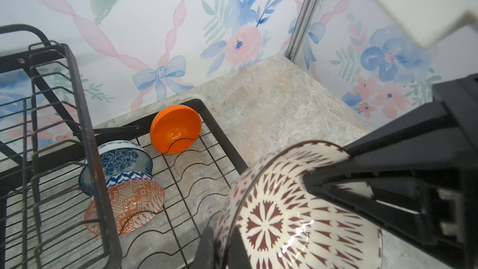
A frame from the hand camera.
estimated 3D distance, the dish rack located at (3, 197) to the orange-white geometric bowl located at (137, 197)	23.5 centimetres
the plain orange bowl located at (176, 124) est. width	11.2 centimetres
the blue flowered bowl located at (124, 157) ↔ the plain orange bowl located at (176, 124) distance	12.0 centimetres
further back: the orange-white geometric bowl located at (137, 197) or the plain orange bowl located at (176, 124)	The plain orange bowl
